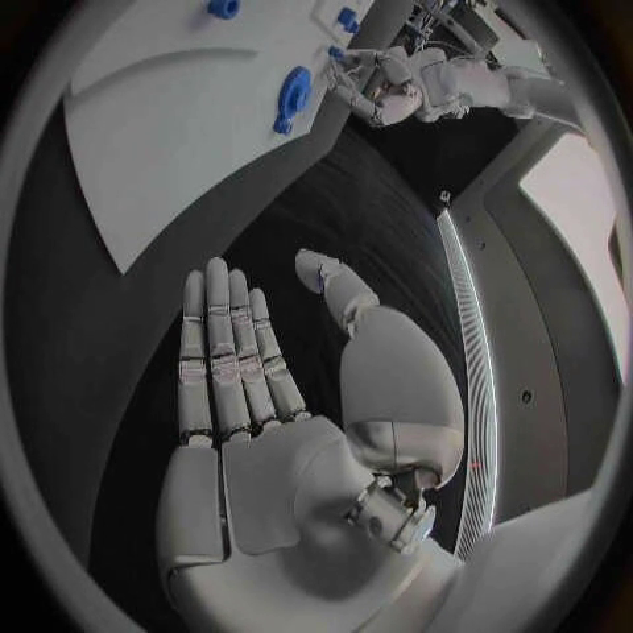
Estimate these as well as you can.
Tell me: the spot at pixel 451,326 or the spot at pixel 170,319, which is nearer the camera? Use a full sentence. Between the spot at pixel 451,326 and the spot at pixel 170,319, the one more in the foreground is the spot at pixel 170,319.
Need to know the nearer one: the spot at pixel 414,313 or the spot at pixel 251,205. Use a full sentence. The nearer to the camera, of the spot at pixel 414,313 and the spot at pixel 251,205, is the spot at pixel 251,205.
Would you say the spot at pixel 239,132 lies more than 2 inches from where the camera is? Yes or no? Yes.
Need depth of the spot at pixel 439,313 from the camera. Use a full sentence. Looking through the camera, the spot at pixel 439,313 is about 52.4 inches away.
